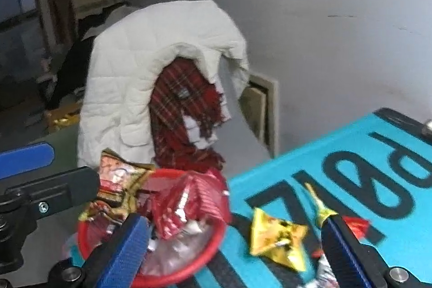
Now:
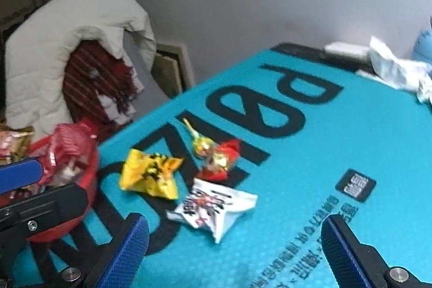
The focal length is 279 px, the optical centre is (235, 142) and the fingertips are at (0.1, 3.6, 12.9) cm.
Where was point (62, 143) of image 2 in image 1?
[199, 200]
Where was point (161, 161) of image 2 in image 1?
[291, 230]
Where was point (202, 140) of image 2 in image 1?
[327, 212]
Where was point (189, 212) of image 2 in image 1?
out of view
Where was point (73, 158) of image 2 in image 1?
[206, 216]
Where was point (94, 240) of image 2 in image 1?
out of view
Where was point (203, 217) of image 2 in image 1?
out of view
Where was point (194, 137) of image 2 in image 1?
[318, 206]
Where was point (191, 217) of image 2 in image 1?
out of view
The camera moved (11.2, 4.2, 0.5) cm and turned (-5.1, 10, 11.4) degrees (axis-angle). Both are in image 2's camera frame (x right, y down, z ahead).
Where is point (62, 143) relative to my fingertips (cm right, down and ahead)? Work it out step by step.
Match in image 1: (199, 200)
Lens distortion: too large to triangulate
Depth ≈ 25.4 cm
Right of the camera ≈ -18.3 cm
Down from the camera ≈ 0.1 cm
From the fingertips = (right, down, depth) − fingertips = (-18.3, 0.1, 25.4) − (0.1, 3.6, 12.9) = (-18.4, -3.5, 12.5) cm
Would closing now pinch that exact spot? no
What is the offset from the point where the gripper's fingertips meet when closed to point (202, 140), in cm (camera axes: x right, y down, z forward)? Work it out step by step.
Match in image 1: (327, 212)
Lens distortion: too large to triangulate
Depth ≈ 34.4 cm
Right of the camera = (x − centre x) × depth / focal length = (202 − 235) × 34.4 / 279 = -4.1 cm
Down from the camera = (y − centre y) × depth / focal length = (140 − 142) × 34.4 / 279 = -0.2 cm
From the fingertips = (right, down, depth) − fingertips = (-4.1, -0.2, 34.4) − (0.1, 3.6, 12.9) = (-4.2, -3.8, 21.5) cm
Would closing now pinch that exact spot? no
